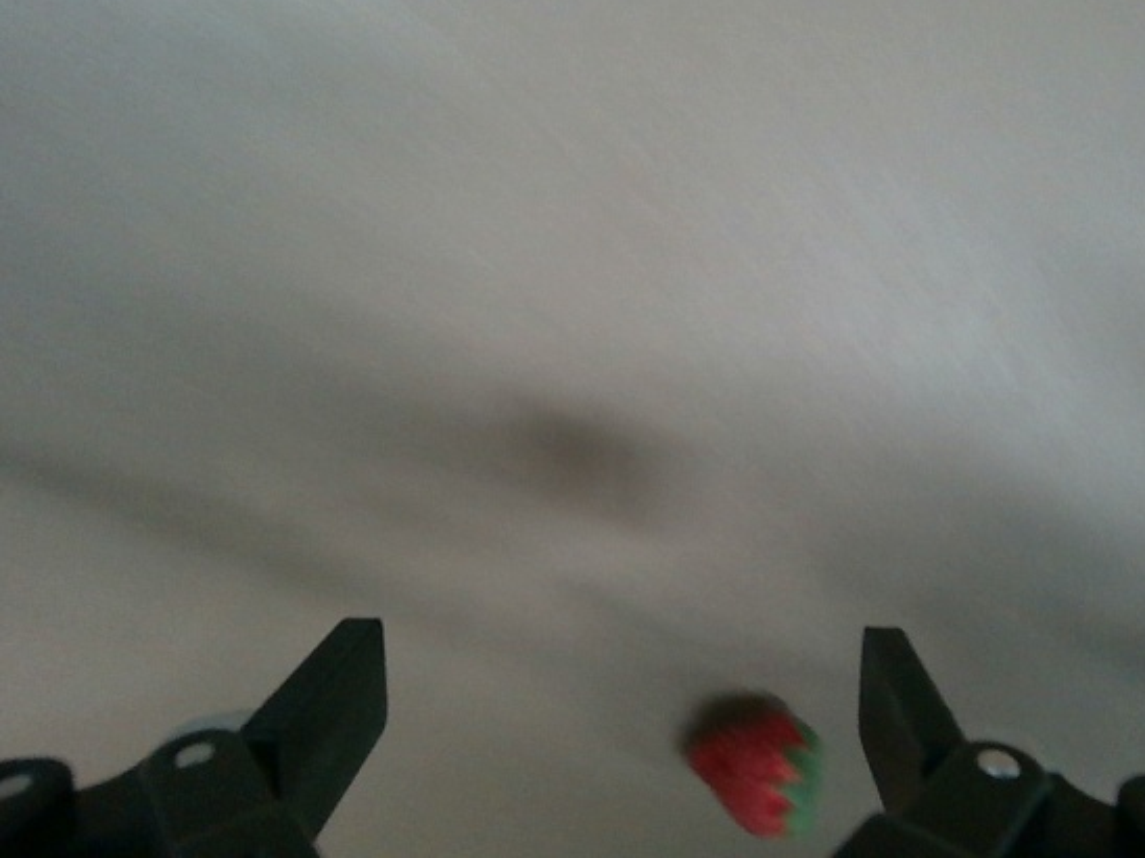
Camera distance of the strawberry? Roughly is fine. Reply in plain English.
It's about 22 cm away.
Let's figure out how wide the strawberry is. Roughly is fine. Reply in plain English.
Roughly 4 cm.
